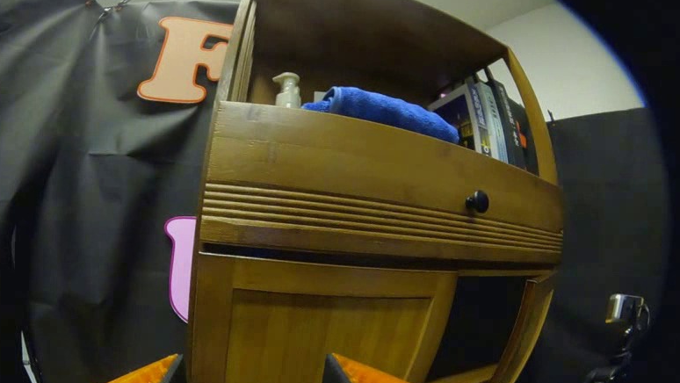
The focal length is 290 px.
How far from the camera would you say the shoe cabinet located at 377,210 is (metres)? 0.251 metres.
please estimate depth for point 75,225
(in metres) 0.334 metres.
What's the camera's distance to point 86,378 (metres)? 0.269 metres.
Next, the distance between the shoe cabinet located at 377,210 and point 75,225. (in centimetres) 50.5 centimetres.
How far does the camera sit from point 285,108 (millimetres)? 239 millimetres.
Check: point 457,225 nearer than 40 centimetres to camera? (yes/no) Yes.
